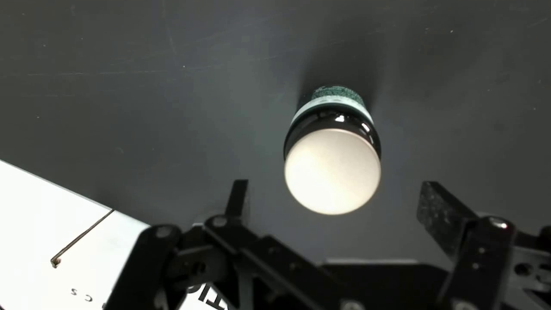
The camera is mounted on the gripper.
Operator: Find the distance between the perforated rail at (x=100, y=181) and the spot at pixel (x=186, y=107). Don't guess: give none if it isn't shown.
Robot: none
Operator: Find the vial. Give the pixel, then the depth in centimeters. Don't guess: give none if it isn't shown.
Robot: (x=332, y=172), 17.7cm
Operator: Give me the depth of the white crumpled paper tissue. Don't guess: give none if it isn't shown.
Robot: none
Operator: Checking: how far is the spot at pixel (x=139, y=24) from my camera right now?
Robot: Around 28.2cm.
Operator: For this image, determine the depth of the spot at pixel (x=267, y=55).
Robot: Around 27.5cm.
